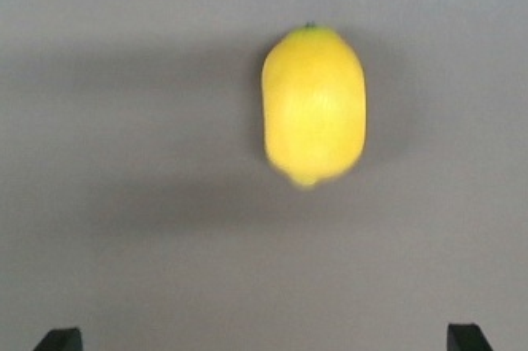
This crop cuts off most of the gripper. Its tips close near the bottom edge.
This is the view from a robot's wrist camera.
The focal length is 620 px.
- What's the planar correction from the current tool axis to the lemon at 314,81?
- right by 1.6 centimetres, then up by 5.7 centimetres
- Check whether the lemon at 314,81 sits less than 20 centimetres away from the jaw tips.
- yep
